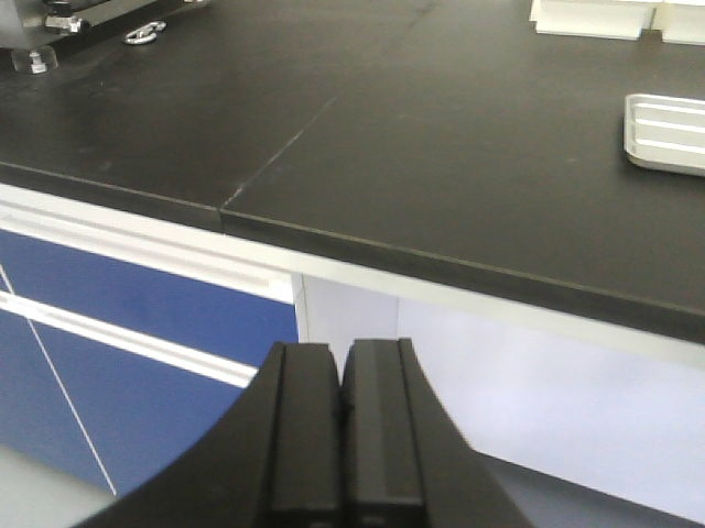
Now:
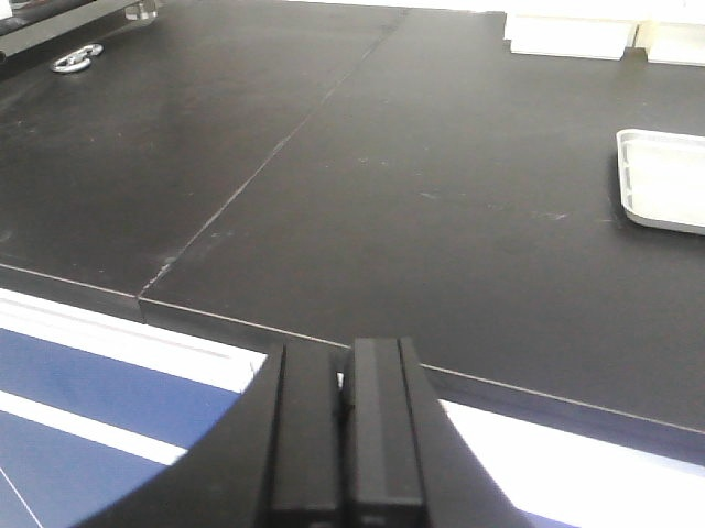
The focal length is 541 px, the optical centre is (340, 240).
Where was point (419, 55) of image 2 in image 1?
[451, 33]
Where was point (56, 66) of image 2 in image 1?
[127, 39]
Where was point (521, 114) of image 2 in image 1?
[543, 82]
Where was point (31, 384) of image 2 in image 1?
[108, 307]
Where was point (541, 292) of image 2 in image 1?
[551, 212]
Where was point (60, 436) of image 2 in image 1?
[127, 358]
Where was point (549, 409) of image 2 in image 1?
[552, 293]
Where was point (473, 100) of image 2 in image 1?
[499, 71]
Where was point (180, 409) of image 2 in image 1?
[238, 325]
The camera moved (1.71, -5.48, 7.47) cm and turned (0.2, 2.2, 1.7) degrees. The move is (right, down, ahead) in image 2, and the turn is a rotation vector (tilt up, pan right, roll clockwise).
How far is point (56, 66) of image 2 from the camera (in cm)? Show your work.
Match in image 1: (127, 39)
Lens distortion: small
Corrected for the turn = (127, 39) rotated by (-0.2, -2.2, -1.7) degrees = (97, 45)
Shift in x = 97 − 56 = 41 px
Pixels from centre = 97 − 340 = -243 px
Depth = (focal length × move right − pixels from centre × move ahead) / shift = (541 × 1.71 − (-243) × 7.47) / 41 = (925.11 − (-1815.21)) / 41 = 2740.32 / 41 = 66.8 cm
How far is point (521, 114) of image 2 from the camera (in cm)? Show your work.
Match in image 1: (543, 82)
Lens distortion: small
Corrected for the turn = (543, 82) rotated by (-0.2, -2.2, -1.7) degrees = (515, 81)
Shift in y = 81 − 114 = -33 px
Pixels from centre = 81 − 240 = -159 px
Depth = (focal length × move down − pixels from centre × move ahead) / shift = (541 × (-5.48) − (-159) × 7.47) / (-33) = (-2964.68 − (-1187.73)) / (-33) = -1776.95 / (-33) = 53.8 cm
